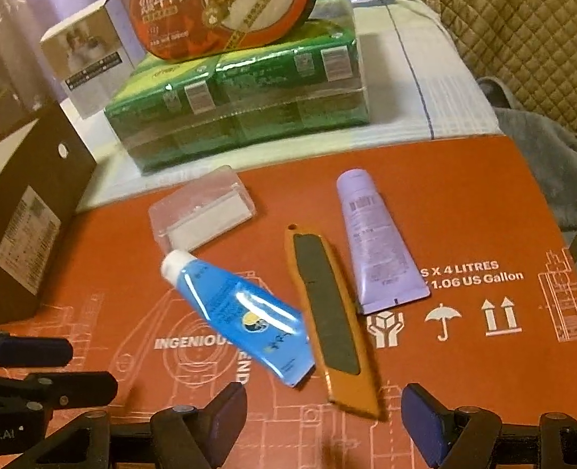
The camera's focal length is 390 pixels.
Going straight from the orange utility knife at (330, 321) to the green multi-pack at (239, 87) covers 0.24 meters.
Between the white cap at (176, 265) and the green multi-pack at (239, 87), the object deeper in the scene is the green multi-pack.
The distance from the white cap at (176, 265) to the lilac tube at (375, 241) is 0.14 meters.
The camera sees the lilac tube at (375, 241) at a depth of 0.26 meters.
